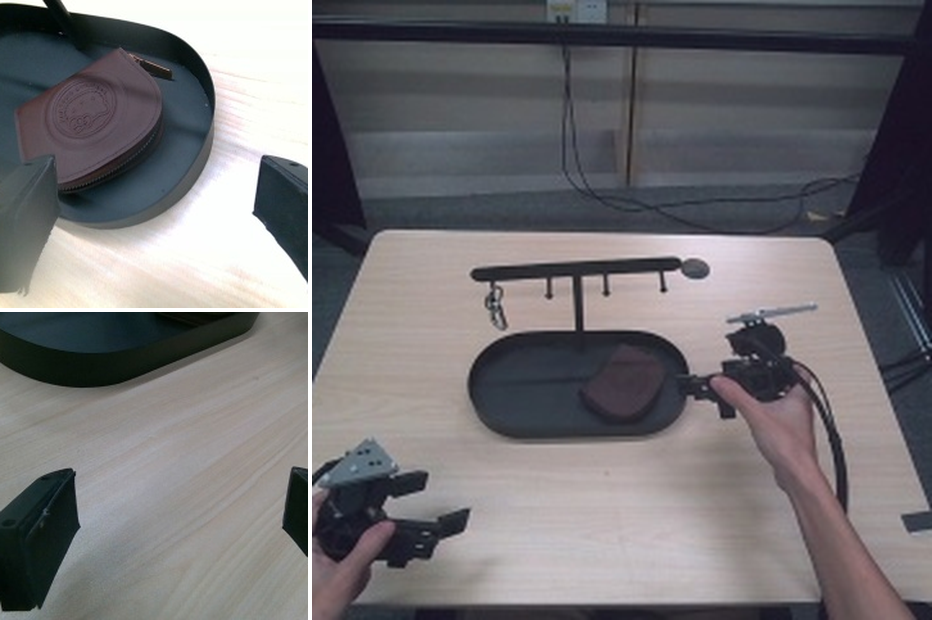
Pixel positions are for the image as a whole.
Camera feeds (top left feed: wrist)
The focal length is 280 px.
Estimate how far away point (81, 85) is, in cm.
20.4
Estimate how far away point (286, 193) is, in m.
0.08
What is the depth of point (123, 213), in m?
0.19
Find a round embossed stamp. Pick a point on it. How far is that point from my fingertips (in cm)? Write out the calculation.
Where the fingertips would meet: at (153, 169), depth: about 11.2 cm
Round embossed stamp: at (94, 126), depth: about 18.9 cm
Ahead = object depth - fingertip depth = 18.9 - 11.2 = 7.7 cm
Right of the fingertips: about -3.4 cm
Down from the fingertips: about -2.5 cm
Straight-line distance = sqrt(ahead^2 + right^2 + down^2) = sqrt(7.7^2 + (-3.4)^2 + (-2.5)^2) = 8.8 cm
